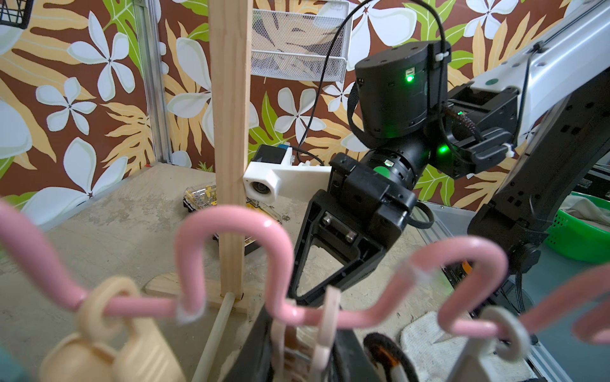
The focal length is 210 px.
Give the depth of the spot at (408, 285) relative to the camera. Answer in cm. Its depth is about 6.4cm.
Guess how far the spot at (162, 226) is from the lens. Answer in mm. The depth is 396mm.
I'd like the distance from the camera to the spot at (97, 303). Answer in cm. It's about 6.4cm away.
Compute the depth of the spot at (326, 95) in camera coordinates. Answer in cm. 56.2cm.
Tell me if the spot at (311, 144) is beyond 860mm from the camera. no
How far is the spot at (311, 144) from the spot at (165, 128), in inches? I get 16.7in.
